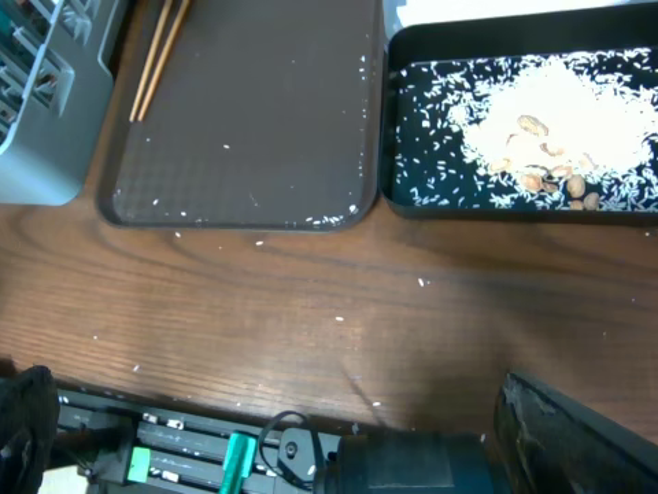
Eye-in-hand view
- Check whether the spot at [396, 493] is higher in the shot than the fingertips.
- no
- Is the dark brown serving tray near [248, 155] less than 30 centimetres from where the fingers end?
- no
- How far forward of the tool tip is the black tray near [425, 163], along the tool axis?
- about 32.2 centimetres
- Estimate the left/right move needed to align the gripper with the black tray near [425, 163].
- 13.7 centimetres to the right
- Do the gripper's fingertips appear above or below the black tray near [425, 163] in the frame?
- below
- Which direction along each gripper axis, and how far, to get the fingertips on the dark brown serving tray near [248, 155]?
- 2.5 centimetres to the left, 3.5 centimetres down, 38.1 centimetres forward
